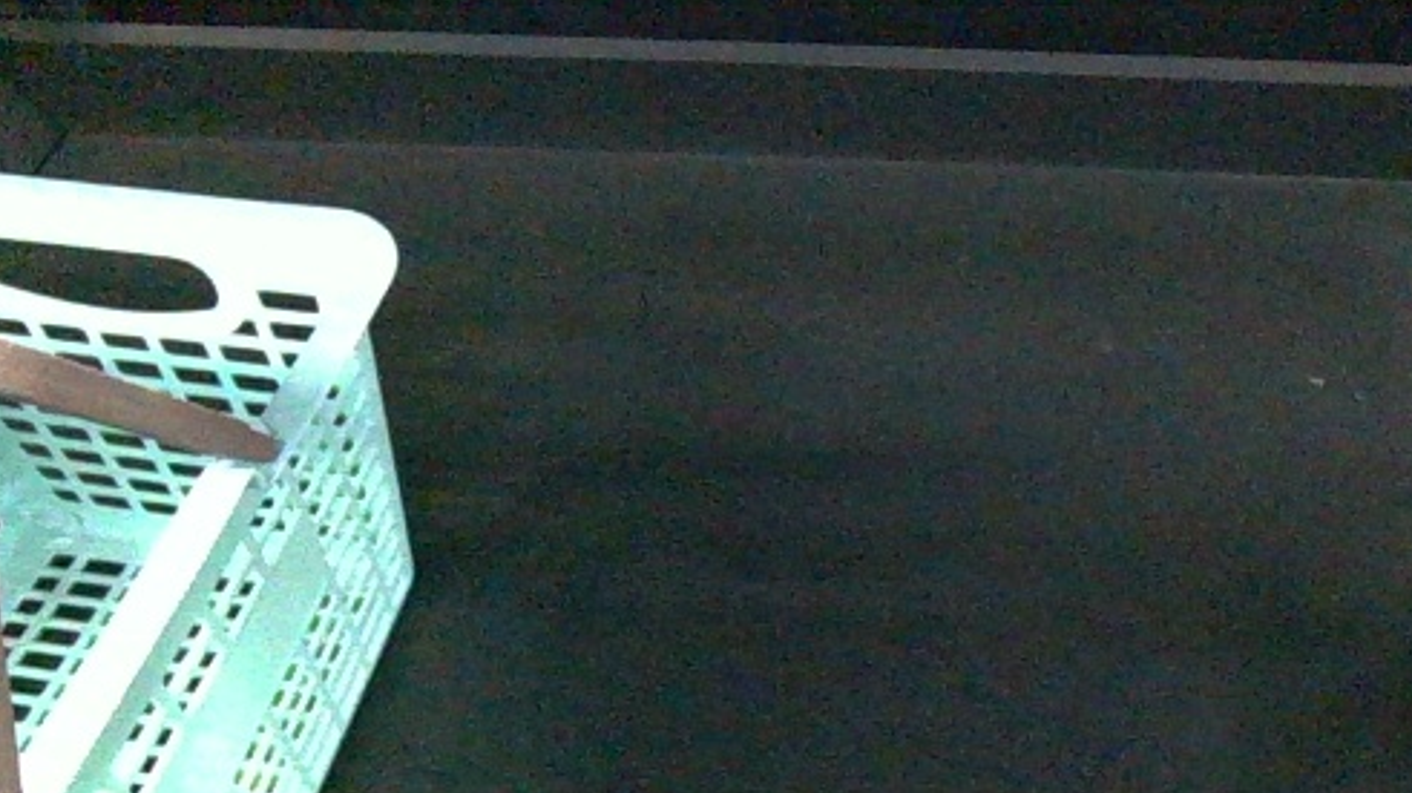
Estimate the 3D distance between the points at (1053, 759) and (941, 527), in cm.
15.5
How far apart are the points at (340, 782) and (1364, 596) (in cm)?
52.0
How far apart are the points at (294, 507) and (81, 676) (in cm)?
11.8
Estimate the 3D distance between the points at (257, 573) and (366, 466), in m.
0.103
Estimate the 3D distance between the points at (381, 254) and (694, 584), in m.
0.216
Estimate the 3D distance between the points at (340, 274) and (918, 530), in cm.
32.8
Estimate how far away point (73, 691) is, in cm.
30.3
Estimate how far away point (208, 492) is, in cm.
34.0
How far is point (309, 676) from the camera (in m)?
0.458
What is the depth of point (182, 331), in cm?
48.7
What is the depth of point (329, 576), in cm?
46.1
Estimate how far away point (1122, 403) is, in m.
0.678
